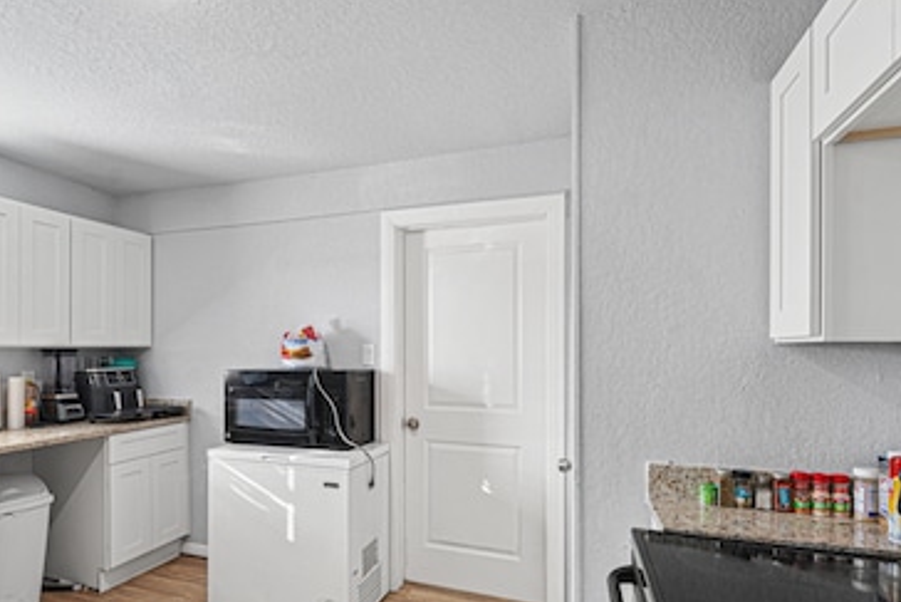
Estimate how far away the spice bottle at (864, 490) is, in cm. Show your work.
Endpoints: (863, 466), (863, 519)
Real size ~ 13.3 cm
Size in pixels = 519 - 466 = 53 px
Focal length ~ 580 px
Depth = focal length * real size / size in pixels = 580 * 13.3 / 53 = 145.5 cm
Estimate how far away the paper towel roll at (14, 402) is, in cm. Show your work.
Endpoints: (15, 375), (15, 430)
Real size ~ 29.9 cm
Size in pixels = 430 - 375 = 55 px
Depth = focal length * real size / size in pixels = 580 * 29.9 / 55 = 315.3 cm
